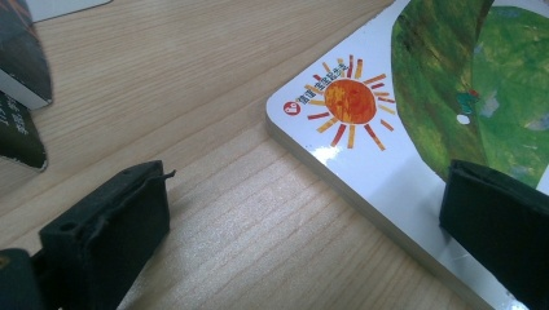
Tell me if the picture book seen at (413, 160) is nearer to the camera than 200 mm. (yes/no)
yes
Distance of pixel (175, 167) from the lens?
Pixel (175, 167) sits about 10.8 cm away.
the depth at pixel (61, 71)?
Approximately 12.2 cm.
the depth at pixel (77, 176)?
Close to 10.2 cm.
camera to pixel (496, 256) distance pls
Its depth is about 7.0 cm.
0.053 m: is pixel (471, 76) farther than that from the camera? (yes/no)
yes
